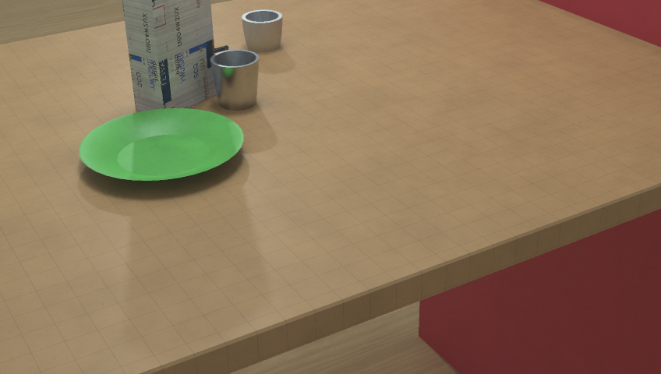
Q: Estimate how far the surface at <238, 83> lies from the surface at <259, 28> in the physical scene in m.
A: 0.177
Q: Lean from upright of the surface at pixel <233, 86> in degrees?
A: 6
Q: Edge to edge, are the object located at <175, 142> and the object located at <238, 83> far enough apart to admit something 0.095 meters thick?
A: no
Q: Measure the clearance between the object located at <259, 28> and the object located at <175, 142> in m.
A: 0.216
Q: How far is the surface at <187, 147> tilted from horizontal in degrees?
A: 0
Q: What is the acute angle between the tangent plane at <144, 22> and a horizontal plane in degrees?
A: 90
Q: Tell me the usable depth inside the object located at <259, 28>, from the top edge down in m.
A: 0.038
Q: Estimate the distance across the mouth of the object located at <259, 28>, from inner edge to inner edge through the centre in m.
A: 0.042
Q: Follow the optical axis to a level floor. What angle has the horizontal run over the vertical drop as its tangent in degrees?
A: 61
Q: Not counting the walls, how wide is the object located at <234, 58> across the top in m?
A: 0.047
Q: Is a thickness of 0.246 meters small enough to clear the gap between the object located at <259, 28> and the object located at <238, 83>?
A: no
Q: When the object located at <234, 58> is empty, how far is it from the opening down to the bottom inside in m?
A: 0.051
